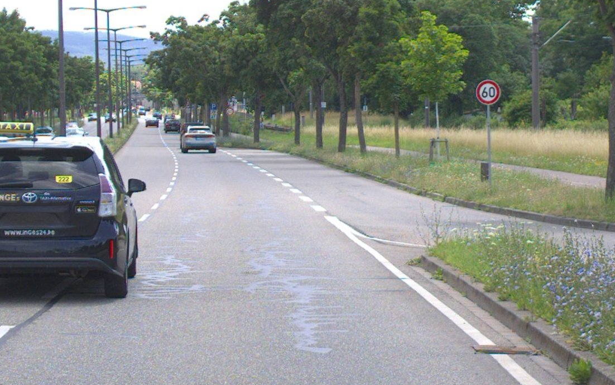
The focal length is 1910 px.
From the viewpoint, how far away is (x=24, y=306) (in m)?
17.9

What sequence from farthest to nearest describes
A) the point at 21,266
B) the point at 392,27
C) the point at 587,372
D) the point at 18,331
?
the point at 392,27 → the point at 21,266 → the point at 18,331 → the point at 587,372

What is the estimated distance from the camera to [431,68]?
64082 millimetres

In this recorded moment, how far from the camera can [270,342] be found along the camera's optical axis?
1472cm

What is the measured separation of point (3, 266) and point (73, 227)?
71 cm

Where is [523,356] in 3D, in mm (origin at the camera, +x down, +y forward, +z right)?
(1196, 14070, 1581)

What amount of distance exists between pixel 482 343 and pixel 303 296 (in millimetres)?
4387

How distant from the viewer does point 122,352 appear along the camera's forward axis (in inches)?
554

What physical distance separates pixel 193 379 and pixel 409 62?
63.7 metres

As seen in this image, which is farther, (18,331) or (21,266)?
(21,266)

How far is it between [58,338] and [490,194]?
32.7 m

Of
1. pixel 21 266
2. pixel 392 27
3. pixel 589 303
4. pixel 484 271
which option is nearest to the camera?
pixel 589 303

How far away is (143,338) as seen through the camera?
14944 millimetres

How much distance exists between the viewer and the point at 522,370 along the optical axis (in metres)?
13.1

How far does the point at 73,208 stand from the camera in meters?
16.9

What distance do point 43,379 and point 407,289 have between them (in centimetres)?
844

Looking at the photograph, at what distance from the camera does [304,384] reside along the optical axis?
12292 mm

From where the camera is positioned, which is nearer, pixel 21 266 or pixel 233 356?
pixel 233 356

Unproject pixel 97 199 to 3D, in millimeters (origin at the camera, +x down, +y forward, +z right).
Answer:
(65, 16997, -1872)

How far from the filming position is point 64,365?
43.0 ft

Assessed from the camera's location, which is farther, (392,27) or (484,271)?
(392,27)

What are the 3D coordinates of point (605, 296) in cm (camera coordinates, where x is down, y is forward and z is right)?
(69, 1276, 198)

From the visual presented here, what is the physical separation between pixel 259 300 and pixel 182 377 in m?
6.13
